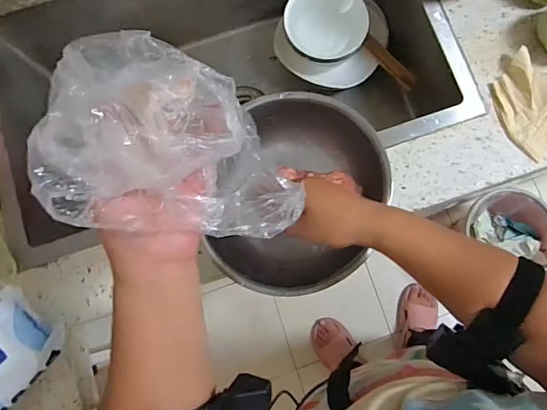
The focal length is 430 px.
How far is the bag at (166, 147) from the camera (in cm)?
29.9
